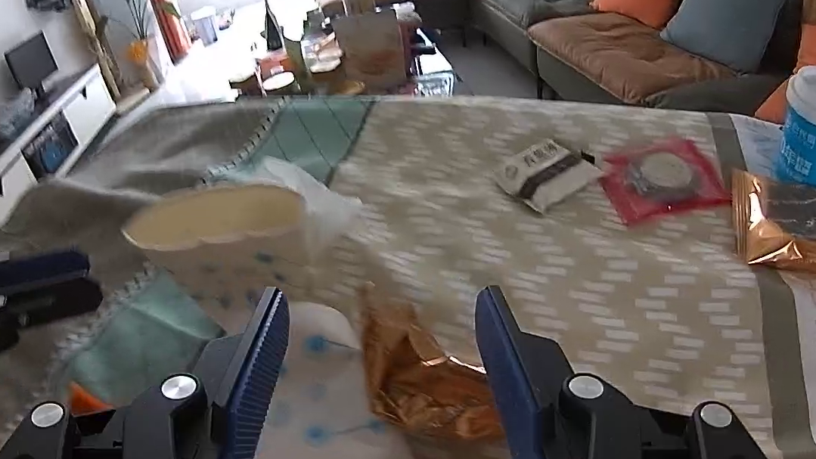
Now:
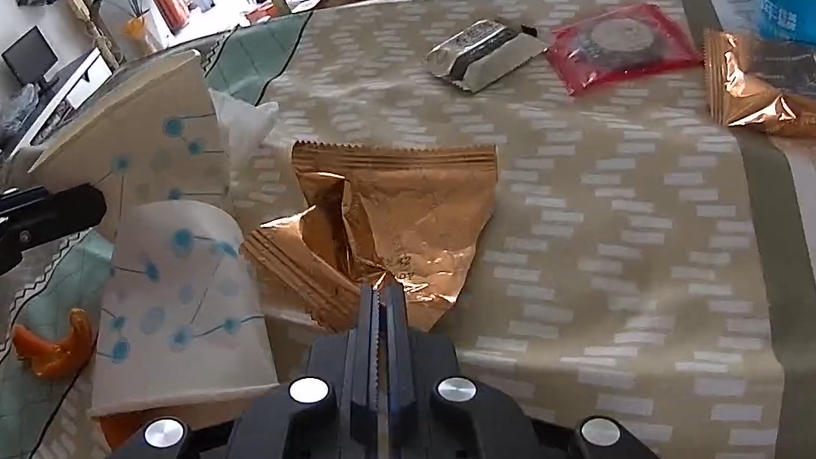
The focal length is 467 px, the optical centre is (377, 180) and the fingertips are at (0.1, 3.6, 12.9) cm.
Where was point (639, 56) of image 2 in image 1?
[680, 192]
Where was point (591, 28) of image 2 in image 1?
[640, 160]
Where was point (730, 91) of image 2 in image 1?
[753, 231]
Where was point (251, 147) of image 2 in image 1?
[333, 239]
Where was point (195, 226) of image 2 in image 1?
[324, 330]
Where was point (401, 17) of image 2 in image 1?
[465, 122]
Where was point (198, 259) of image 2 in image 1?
[333, 362]
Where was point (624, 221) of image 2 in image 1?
[668, 341]
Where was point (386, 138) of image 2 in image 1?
[467, 249]
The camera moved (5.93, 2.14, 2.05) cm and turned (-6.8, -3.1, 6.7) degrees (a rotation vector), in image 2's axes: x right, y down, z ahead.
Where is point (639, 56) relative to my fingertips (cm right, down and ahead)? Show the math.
In image 1: (680, 192)
Lens distortion: too large to triangulate
Estimated depth ~ 20.6 cm
Right of the camera ~ 13.4 cm
Down from the camera ~ -6.4 cm
From the fingertips = (right, down, depth) - fingertips = (13.4, -6.4, 20.6) - (0.1, 3.6, 12.9) = (13.3, -10.0, 7.7) cm
Would closing now pinch that exact spot? no
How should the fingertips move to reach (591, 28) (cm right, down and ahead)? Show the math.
In image 1: (640, 160)
Lens distortion: too large to triangulate
Estimated depth ~ 23.5 cm
Right of the camera ~ 12.2 cm
Down from the camera ~ -8.7 cm
From the fingertips = (right, down, depth) - fingertips = (12.2, -8.7, 23.5) - (0.1, 3.6, 12.9) = (12.1, -12.3, 10.6) cm
Would closing now pinch that exact spot? no
